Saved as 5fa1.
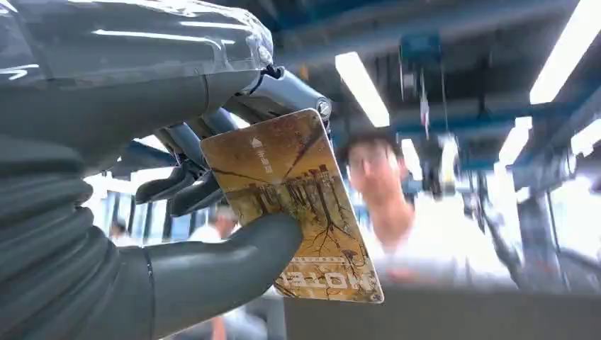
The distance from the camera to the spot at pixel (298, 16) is 7.7 ft.
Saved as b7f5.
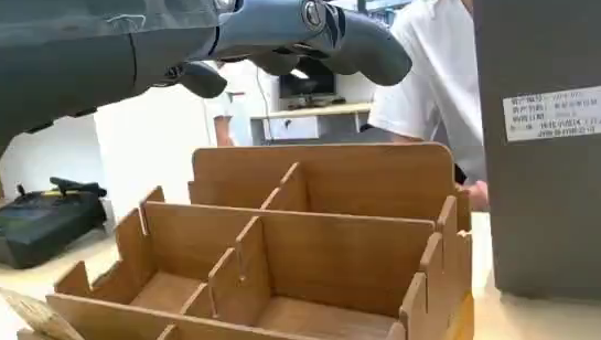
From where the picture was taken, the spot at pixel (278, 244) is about 0.9 ft away.
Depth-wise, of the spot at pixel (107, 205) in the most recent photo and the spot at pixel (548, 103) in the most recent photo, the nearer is the spot at pixel (548, 103) in the most recent photo.
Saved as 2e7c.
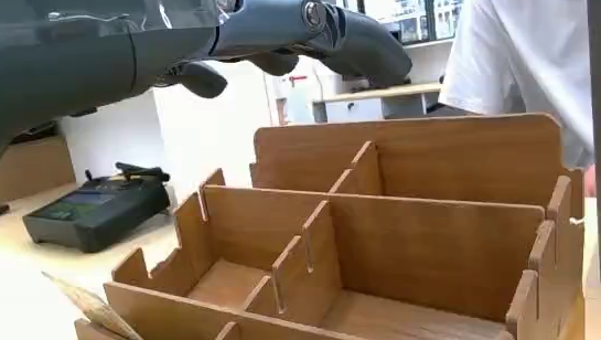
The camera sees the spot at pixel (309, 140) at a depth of 1.1 ft.
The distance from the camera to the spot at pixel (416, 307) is 0.8 ft.
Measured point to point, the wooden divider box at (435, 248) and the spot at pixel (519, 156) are 0.2 ft apart.
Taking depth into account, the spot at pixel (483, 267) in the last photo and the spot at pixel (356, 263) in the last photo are 0.2 ft apart.
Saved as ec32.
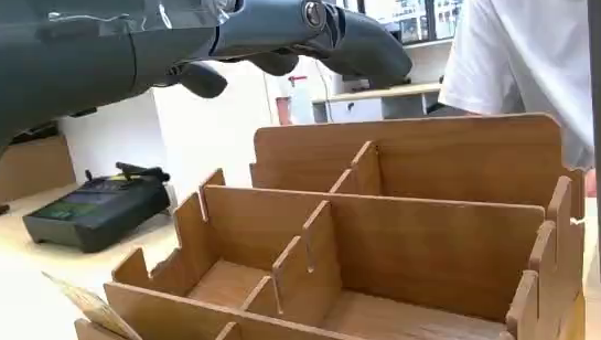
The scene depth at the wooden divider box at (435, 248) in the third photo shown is 0.8 ft.
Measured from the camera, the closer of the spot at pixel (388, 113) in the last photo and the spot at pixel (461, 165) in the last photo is the spot at pixel (461, 165) in the last photo.
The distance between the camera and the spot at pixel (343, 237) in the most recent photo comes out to 0.9 ft.
